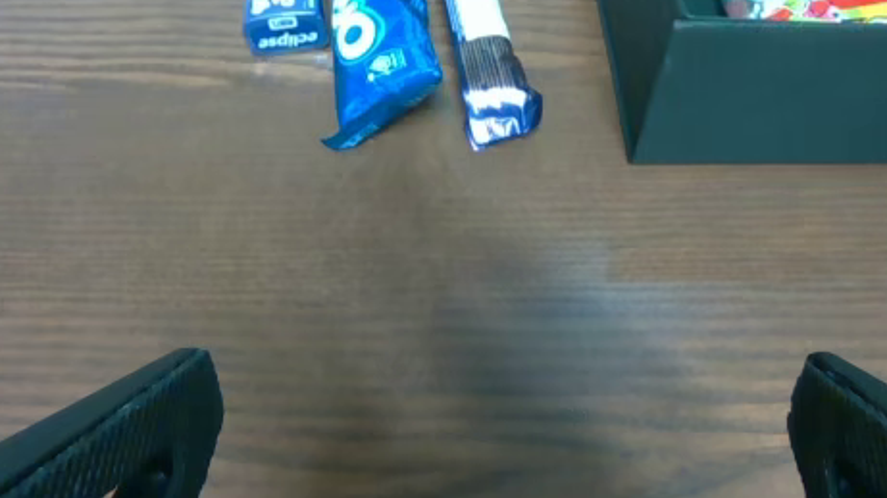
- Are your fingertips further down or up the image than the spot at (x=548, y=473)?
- Up
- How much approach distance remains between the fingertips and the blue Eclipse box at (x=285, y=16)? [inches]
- 9.2 inches
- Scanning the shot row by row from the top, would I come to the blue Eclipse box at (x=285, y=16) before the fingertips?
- Yes
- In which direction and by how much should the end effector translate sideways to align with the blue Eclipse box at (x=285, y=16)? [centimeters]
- Left: 10.5 centimeters
